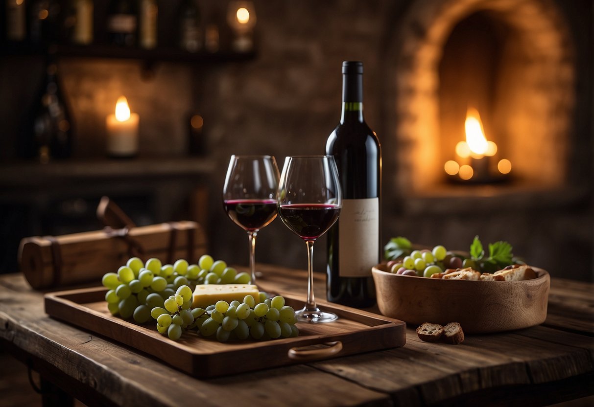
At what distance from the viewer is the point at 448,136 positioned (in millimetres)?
4027

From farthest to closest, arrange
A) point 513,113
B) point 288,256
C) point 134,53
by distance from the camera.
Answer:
point 513,113
point 288,256
point 134,53

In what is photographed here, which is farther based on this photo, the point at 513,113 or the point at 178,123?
the point at 513,113

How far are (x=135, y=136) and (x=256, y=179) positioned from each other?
6.06ft

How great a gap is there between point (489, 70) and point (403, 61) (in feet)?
2.98

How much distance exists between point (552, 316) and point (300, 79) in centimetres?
245

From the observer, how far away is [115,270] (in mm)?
1525

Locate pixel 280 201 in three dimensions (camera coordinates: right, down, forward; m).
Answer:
(-0.02, 0.00, 1.03)

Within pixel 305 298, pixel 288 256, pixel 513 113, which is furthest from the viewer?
pixel 513 113

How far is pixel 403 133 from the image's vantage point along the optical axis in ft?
11.8

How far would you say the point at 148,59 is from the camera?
2926 millimetres

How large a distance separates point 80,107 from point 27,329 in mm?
2077

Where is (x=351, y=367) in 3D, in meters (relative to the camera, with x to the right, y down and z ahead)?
(0.07, 0.20, 0.86)

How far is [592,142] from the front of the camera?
13.0 ft

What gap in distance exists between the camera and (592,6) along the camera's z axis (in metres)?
3.92

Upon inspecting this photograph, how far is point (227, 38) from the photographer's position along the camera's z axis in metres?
3.25

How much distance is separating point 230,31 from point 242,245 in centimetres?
102

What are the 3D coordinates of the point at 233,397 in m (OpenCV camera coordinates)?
(-0.07, 0.21, 0.75)

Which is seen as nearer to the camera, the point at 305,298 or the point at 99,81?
the point at 305,298

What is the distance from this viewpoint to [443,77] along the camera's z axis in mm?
4020

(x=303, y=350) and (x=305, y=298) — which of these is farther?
(x=305, y=298)

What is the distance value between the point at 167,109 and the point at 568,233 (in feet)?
7.73

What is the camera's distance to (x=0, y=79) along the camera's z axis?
2.80 metres
